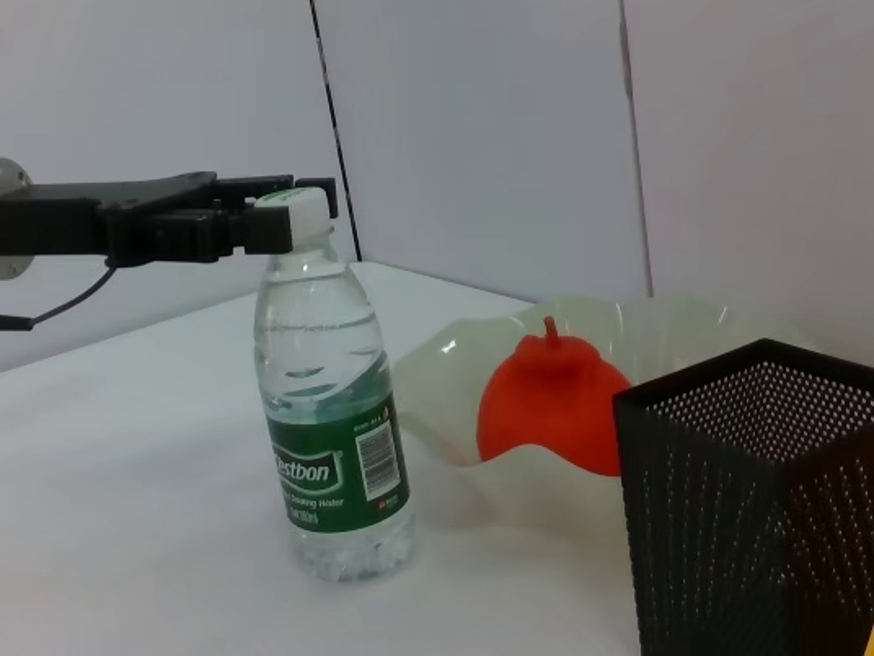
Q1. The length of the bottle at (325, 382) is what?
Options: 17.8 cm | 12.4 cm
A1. 17.8 cm

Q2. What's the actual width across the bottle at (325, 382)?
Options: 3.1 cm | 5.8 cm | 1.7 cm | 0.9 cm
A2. 5.8 cm

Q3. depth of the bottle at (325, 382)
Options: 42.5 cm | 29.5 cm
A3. 42.5 cm

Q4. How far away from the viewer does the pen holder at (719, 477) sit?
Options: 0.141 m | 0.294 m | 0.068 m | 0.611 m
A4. 0.294 m

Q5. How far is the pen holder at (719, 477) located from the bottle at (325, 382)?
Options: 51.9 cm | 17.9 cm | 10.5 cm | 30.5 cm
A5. 17.9 cm

